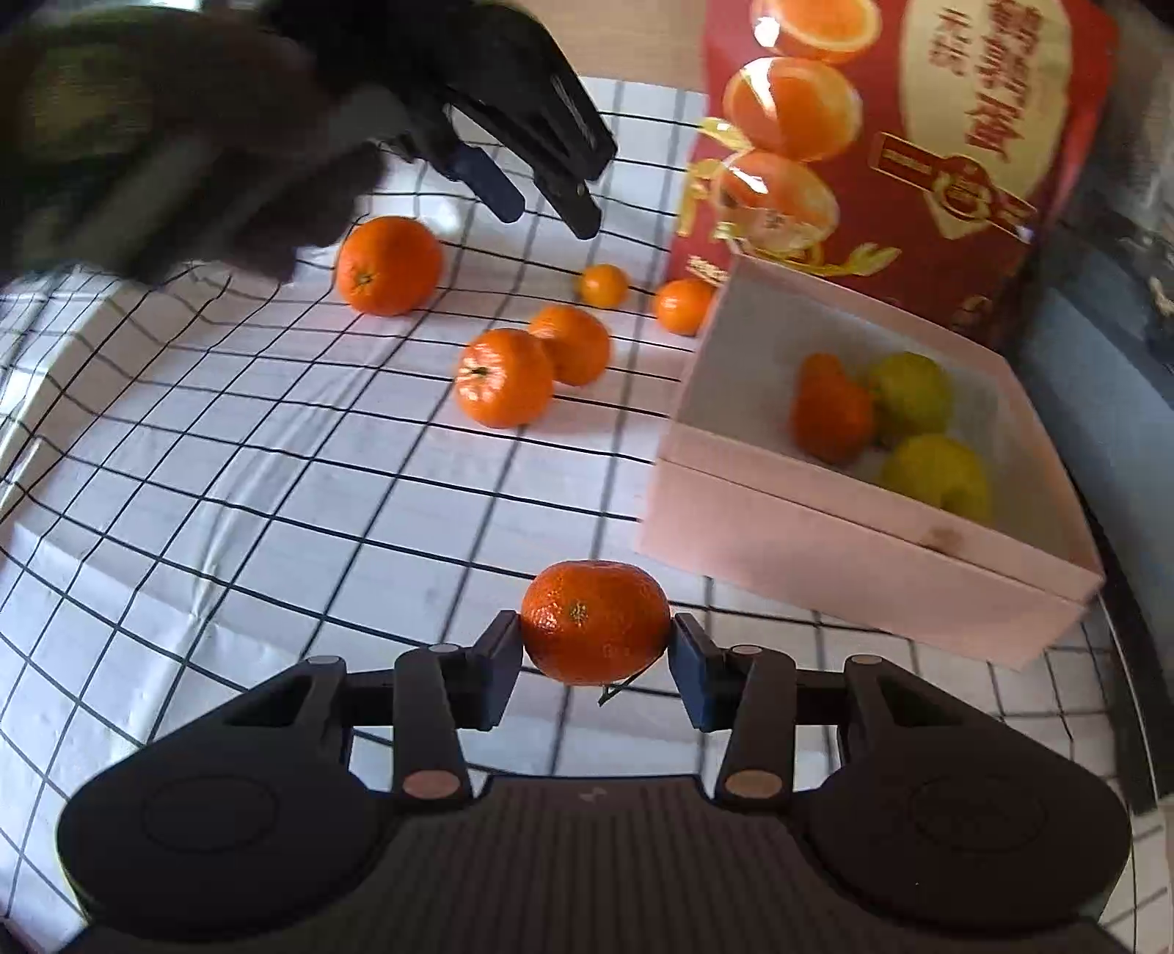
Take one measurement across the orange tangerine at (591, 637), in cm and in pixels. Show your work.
Actual size ≈ 3.0 cm
Opposite edges: (583, 686), (605, 560)
Apparent size = √((605 - 583)² + (686 - 560)²) = 128 px
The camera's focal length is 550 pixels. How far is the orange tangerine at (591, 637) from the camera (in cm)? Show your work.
Depth = focal length × actual size / apparent size = 550 × 3.0 / 128 = 12.9 cm
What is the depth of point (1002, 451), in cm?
25.6
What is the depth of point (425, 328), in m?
0.330
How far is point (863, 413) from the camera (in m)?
0.248
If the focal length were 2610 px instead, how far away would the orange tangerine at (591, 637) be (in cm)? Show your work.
Depth = focal length × actual size / apparent size = 2610 × 3.0 / 128 = 61.2 cm
